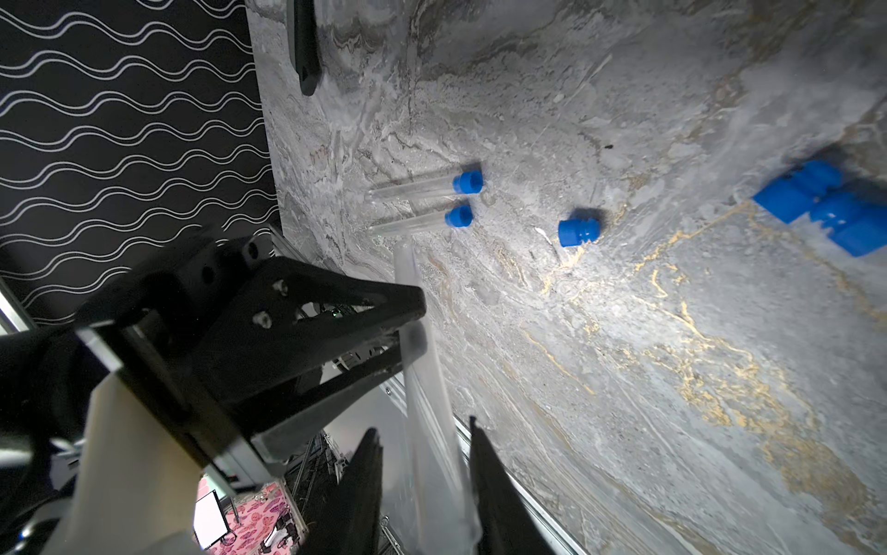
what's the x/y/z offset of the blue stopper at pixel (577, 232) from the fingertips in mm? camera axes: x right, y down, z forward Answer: 88, -73, 90
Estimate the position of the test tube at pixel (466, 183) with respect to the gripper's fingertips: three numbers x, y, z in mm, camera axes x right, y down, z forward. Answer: 27, -113, 141
